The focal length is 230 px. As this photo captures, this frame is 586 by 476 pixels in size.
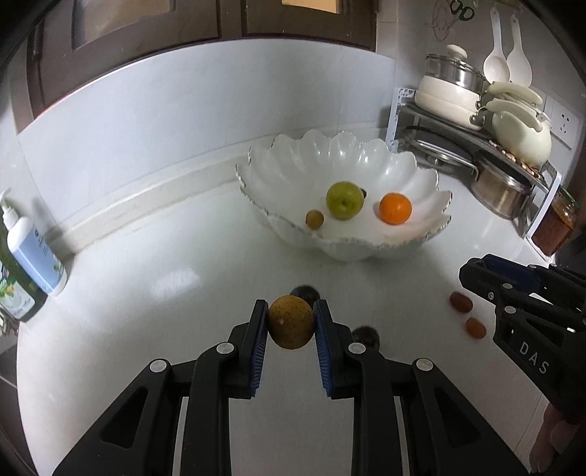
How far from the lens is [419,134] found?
505mm

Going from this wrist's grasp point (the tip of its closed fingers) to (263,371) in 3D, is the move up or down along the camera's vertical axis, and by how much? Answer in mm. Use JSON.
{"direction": "down", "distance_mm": 70}

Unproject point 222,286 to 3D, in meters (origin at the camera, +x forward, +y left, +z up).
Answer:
(0.230, 0.072, -0.041)

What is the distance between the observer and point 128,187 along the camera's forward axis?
287 mm

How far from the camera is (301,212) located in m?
0.296

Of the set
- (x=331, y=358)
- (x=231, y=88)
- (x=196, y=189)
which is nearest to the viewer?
(x=331, y=358)

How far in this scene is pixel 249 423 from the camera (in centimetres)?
13.7

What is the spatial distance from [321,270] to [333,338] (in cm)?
16.3

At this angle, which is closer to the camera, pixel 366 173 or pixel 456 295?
pixel 456 295

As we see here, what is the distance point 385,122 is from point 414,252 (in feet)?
1.395

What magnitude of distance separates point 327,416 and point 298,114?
0.451 meters

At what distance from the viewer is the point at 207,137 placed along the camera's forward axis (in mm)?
317

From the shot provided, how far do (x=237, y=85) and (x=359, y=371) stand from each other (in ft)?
1.256

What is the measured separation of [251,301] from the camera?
0.713 feet

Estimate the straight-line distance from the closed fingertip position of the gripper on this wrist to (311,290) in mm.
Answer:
73

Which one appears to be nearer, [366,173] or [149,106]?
[149,106]

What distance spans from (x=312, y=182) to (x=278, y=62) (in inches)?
8.76

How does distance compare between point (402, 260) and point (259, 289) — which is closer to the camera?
point (259, 289)

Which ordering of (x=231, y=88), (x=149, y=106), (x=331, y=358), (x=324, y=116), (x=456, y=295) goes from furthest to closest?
(x=324, y=116) > (x=231, y=88) > (x=149, y=106) > (x=456, y=295) > (x=331, y=358)

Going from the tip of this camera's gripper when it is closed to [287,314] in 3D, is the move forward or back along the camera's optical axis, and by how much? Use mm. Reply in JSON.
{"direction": "back", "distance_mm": 28}

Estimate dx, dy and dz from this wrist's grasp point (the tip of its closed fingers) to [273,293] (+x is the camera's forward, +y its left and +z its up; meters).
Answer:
(0.094, 0.017, -0.012)

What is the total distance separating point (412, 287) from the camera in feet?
0.729

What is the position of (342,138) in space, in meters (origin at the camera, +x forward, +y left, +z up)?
(0.361, -0.094, 0.195)

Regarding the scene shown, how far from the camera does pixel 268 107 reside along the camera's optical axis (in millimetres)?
334

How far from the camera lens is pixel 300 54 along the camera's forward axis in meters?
0.285

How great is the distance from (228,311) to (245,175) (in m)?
0.166

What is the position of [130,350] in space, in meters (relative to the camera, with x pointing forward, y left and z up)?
(0.170, 0.164, -0.106)
